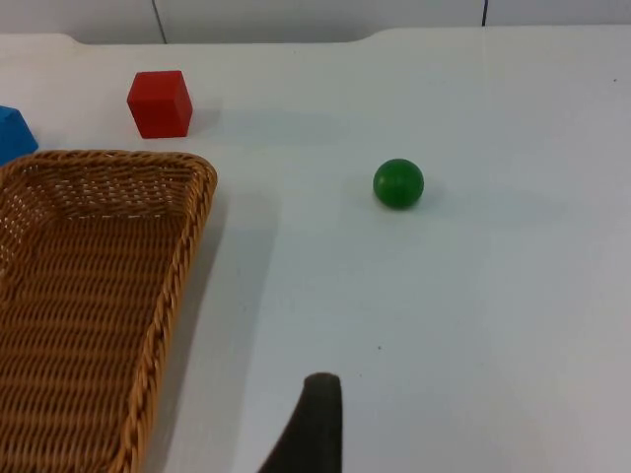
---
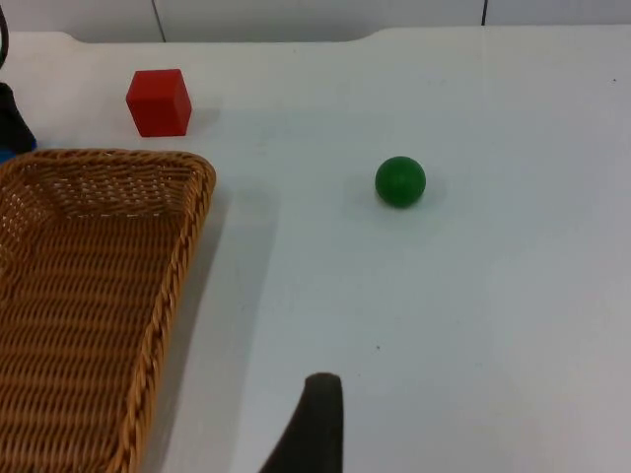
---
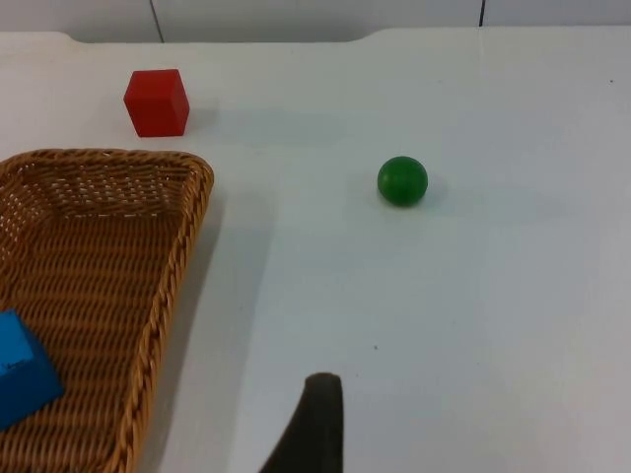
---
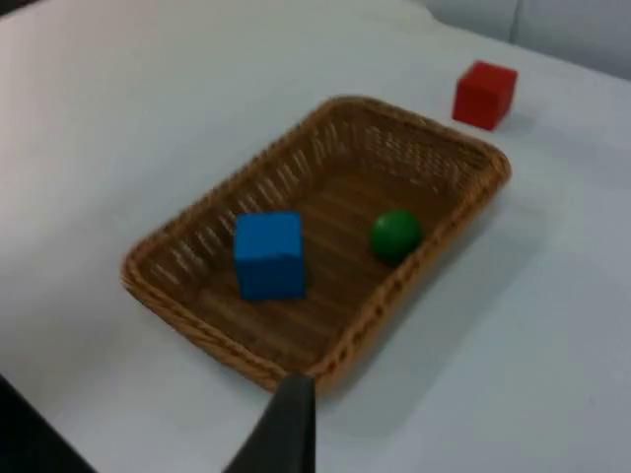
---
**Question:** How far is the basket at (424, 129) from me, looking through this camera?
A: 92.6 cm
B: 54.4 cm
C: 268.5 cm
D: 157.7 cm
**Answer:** B

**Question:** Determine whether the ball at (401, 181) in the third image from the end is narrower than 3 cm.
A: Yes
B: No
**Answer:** B

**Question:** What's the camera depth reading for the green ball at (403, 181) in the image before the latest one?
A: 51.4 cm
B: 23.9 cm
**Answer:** A

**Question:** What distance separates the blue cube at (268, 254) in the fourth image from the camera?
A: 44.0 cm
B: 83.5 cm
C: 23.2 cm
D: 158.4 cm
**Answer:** A

